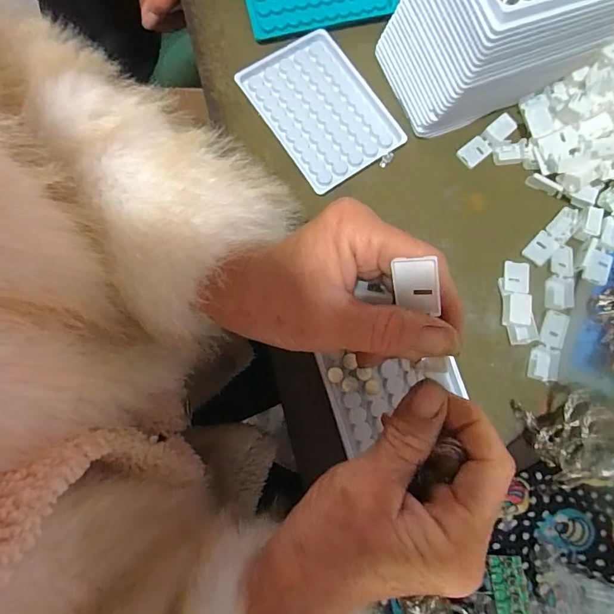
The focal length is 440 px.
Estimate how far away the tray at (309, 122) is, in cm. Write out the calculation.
Endpoints: (278, 49), (364, 169)
Real size ≈ 12.9 cm
Apparent size = √((364 − 278)² + (169 − 49)²) = 148 px
Distance = focal length × real size ÷ apparent size = 440 × 12.9 ÷ 148 = 38.4 cm
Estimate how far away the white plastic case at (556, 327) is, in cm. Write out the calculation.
Endpoints: (559, 312), (549, 347)
Real size ≈ 3.0 cm
Apparent size = √((559 − 549)² + (347 − 312)²) = 36 px
Distance = focal length × real size ÷ apparent size = 440 × 3.0 ÷ 36 = 36.7 cm
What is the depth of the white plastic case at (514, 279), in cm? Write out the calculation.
Endpoints: (516, 262), (516, 293)
Real size ≈ 2.5 cm
Apparent size = 293 − 262 = 31 px
Distance = focal length × real size ÷ apparent size = 440 × 2.5 ÷ 31 = 35.5 cm
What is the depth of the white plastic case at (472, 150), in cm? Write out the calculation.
Endpoints: (461, 162), (487, 141)
Real size ≈ 2.9 cm
Apparent size = √((487 − 461)² + (162 − 141)²) = 33 px
Distance = focal length × real size ÷ apparent size = 440 × 2.9 ÷ 33 = 38.7 cm
